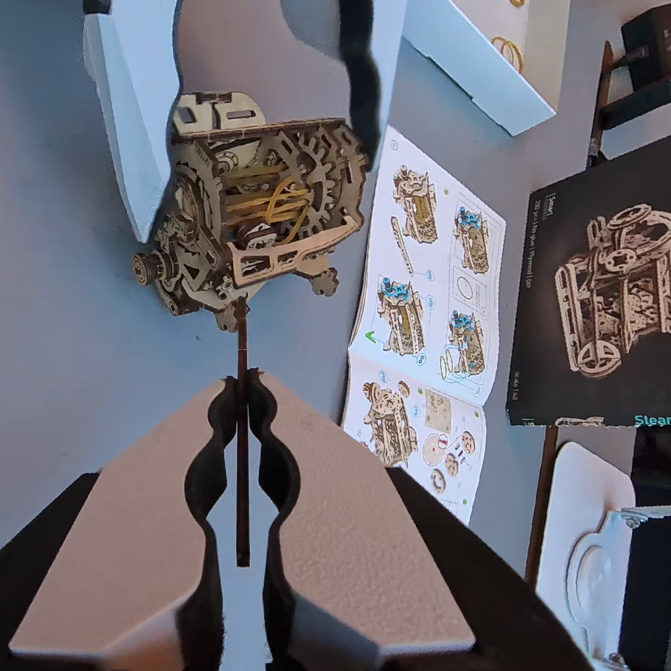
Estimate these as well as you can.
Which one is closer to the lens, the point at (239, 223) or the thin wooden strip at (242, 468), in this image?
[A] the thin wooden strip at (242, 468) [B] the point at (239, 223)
[A] the thin wooden strip at (242, 468)
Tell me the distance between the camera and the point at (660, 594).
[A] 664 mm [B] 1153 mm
[B] 1153 mm
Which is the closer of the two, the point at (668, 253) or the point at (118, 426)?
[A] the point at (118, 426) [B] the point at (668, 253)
[A] the point at (118, 426)
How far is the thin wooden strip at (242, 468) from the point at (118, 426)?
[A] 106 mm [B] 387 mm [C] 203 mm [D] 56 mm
[A] 106 mm
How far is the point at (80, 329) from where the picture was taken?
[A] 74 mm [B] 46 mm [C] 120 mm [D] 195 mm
[D] 195 mm
